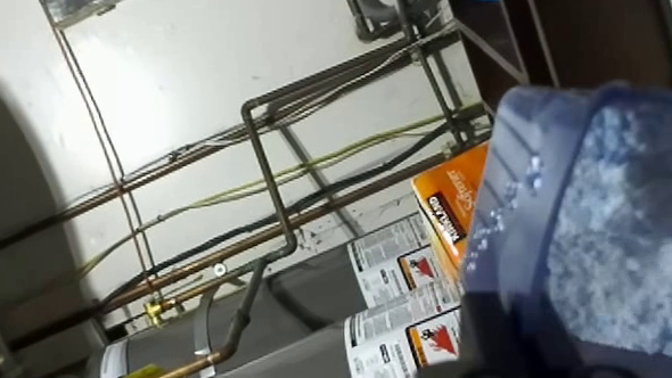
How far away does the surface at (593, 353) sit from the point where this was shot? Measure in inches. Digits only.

5.8

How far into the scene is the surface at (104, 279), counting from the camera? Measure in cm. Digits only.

293.9

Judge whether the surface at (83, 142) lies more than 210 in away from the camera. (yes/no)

No

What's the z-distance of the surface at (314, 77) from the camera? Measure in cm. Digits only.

272.8

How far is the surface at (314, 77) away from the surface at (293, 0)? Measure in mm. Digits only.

262

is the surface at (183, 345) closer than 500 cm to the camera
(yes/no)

Yes

